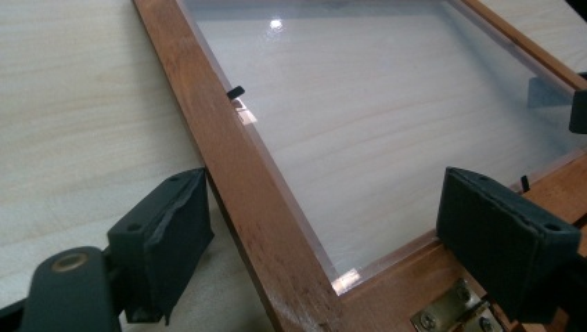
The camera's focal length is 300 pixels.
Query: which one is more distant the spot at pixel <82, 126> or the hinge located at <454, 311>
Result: the spot at pixel <82, 126>
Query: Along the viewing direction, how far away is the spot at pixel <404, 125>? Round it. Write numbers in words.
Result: eighteen centimetres
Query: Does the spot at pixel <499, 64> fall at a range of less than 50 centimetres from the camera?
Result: yes
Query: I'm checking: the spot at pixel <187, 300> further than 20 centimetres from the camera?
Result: no
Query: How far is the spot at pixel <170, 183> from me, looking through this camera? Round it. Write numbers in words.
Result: eight centimetres
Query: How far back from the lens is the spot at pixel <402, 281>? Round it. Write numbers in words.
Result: eight centimetres
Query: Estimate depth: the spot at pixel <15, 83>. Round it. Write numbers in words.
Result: twelve centimetres
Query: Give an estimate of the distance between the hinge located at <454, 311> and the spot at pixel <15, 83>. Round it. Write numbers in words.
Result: seventeen centimetres
